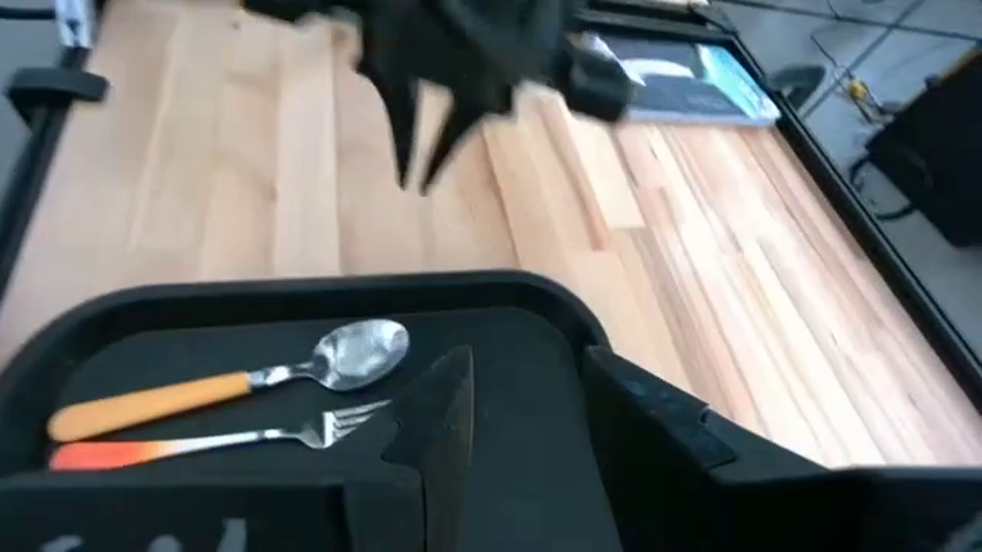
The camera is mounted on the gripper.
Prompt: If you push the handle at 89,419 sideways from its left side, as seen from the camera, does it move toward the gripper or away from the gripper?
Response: Toward the gripper

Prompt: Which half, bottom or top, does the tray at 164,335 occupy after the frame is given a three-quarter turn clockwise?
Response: Bottom

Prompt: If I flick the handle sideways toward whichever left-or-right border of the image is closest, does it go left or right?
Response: Left

